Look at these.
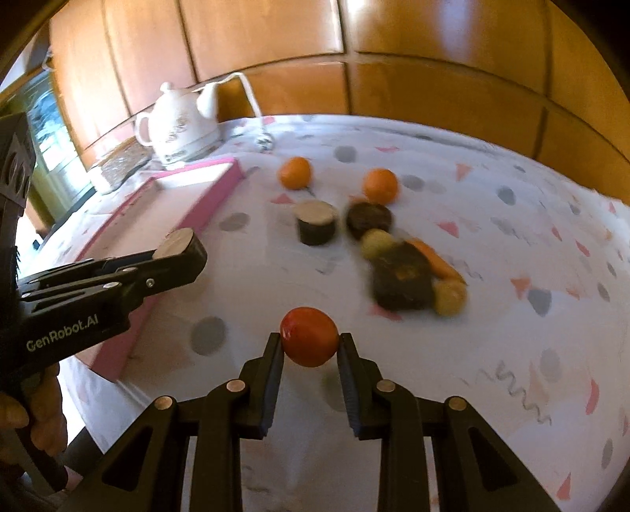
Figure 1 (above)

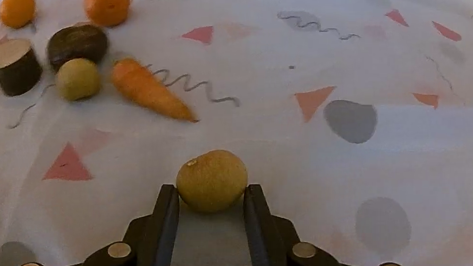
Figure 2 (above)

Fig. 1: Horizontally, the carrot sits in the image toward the right.
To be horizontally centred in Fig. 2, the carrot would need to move right.
